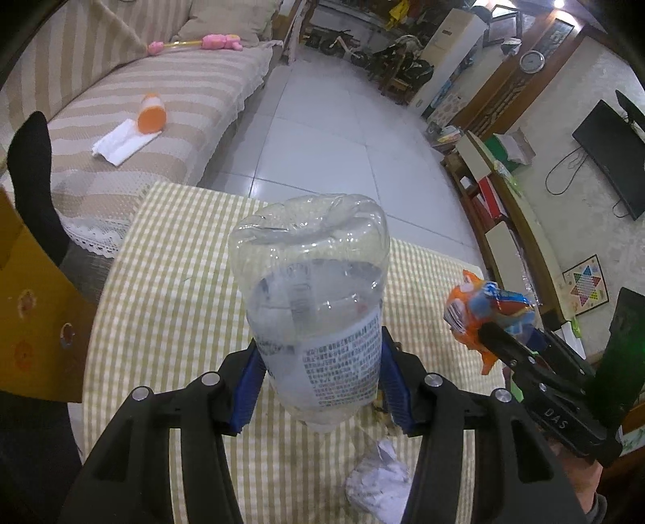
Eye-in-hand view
- Estimate how far from the lens the spot at column 391, row 68 is. I need it in m. A rough figure will do.
- Roughly 2.07 m
- The crumpled white paper at column 379, row 480 or the green-checked tablecloth at column 182, row 282: which one is farther away from the camera?
- The green-checked tablecloth
- Is the spot at column 280, row 453 located more distant from the camera compared to the spot at column 227, row 118? Reply YES or NO.
- NO
- Check whether the distance from the camera to the spot at column 128, row 256 exceeds 0.3 m. Reply YES or NO.
- NO
